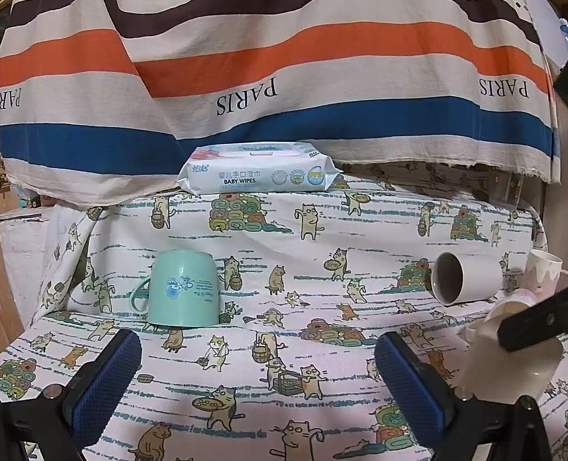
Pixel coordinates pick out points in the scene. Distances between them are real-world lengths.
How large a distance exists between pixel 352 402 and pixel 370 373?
0.142 feet

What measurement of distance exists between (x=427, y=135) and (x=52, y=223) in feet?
1.998

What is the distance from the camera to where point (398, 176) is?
0.546 m

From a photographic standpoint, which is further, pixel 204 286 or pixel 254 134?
pixel 254 134

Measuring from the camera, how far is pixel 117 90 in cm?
28.6

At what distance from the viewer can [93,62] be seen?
0.834 ft

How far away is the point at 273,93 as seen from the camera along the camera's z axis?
41.1cm

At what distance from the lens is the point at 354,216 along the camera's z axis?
15.33 inches

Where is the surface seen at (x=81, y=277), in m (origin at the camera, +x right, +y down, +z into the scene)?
(-0.284, 0.061, 0.311)

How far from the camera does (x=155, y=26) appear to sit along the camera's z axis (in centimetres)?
31.6

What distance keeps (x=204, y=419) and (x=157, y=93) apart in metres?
0.417

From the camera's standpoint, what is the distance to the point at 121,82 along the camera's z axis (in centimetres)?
28.5

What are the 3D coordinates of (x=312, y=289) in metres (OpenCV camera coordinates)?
(0.044, 0.088, 0.410)

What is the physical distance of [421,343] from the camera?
0.282 meters

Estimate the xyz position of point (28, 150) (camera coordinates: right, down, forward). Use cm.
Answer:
(-37.4, -13.2, 27.1)

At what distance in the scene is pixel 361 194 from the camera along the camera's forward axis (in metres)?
0.397

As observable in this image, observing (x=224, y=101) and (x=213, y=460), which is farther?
(x=224, y=101)

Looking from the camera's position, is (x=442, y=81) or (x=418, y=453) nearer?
(x=418, y=453)

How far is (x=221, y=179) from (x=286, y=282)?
17.6 cm

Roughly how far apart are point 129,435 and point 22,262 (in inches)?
15.70

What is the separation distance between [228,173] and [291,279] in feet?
0.581

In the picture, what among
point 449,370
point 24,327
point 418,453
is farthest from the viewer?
point 24,327

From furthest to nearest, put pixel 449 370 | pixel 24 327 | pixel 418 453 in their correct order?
pixel 24 327
pixel 449 370
pixel 418 453
